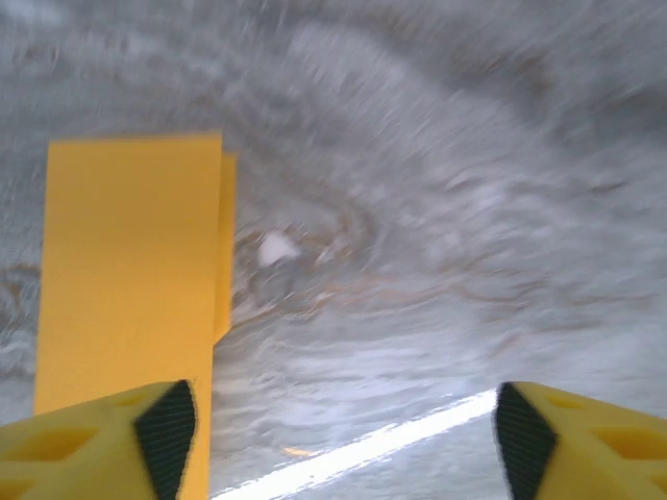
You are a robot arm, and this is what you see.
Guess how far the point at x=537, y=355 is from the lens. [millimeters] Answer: 251
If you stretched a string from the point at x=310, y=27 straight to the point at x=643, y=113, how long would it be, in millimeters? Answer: 226
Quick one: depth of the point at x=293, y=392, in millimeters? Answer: 226
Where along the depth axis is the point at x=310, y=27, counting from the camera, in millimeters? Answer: 236
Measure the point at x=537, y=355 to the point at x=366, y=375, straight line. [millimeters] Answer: 108
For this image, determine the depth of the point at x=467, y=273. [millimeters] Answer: 245
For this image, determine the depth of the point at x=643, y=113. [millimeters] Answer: 271
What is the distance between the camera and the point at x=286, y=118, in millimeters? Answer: 231
